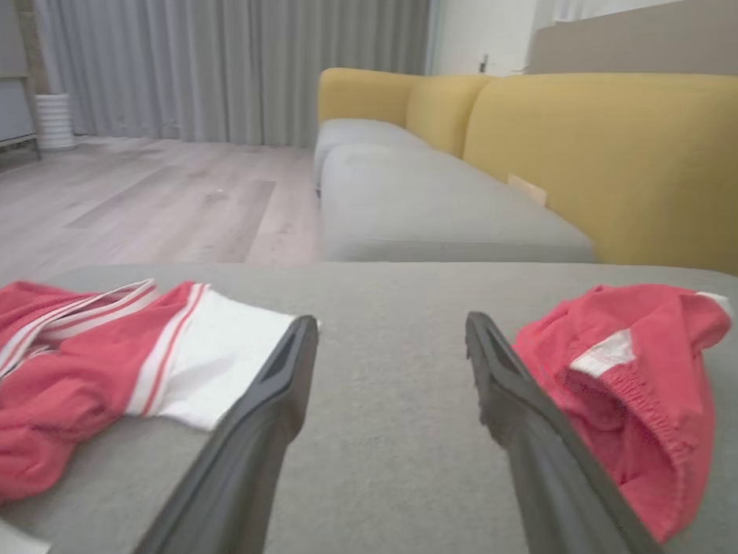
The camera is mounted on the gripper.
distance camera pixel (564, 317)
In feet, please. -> 0.9 feet from the camera.
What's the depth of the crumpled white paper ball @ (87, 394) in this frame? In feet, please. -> I'd need a view that shows the crumpled white paper ball, and this one doesn't.
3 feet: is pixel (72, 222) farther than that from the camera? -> Yes
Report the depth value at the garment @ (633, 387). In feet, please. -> 0.7 feet or so.
